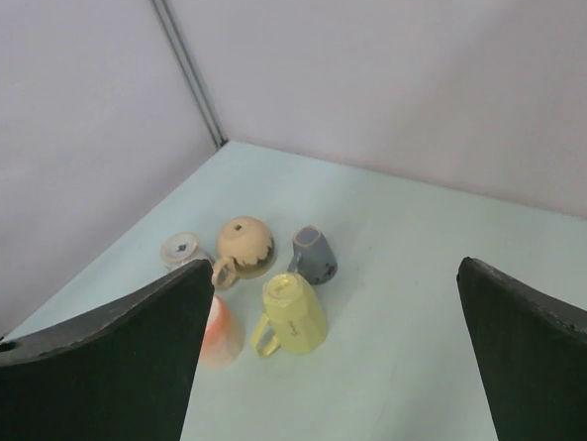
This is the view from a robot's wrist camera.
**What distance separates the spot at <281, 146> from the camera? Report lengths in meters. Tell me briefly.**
Close to 1.034 meters.

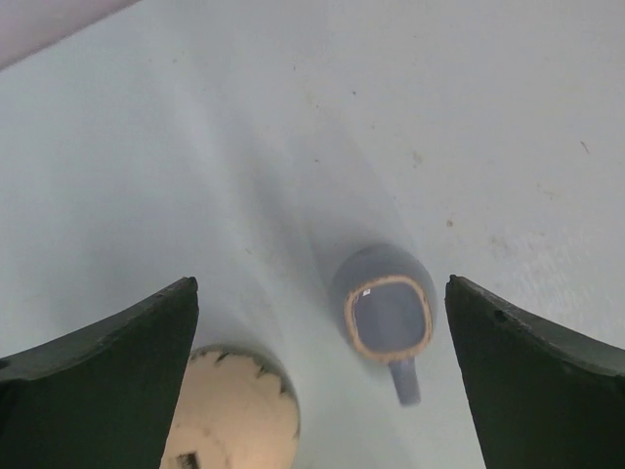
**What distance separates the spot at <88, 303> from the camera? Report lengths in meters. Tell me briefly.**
Close to 0.324 meters.

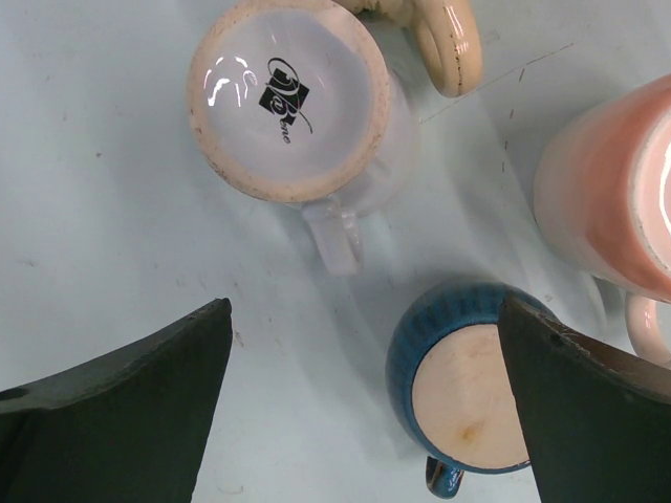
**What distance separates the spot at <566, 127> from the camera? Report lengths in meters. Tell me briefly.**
Close to 0.208 meters.

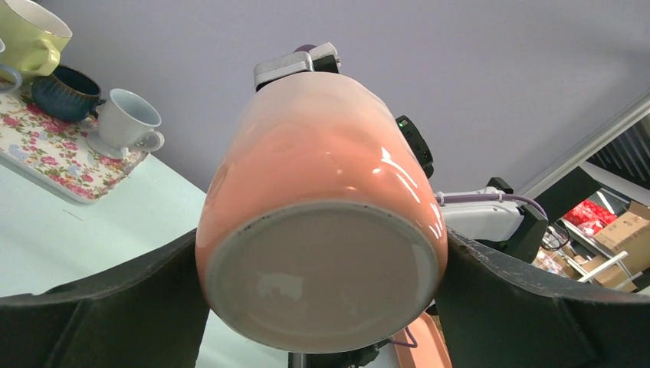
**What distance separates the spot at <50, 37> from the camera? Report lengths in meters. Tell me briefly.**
Close to 0.484 meters.

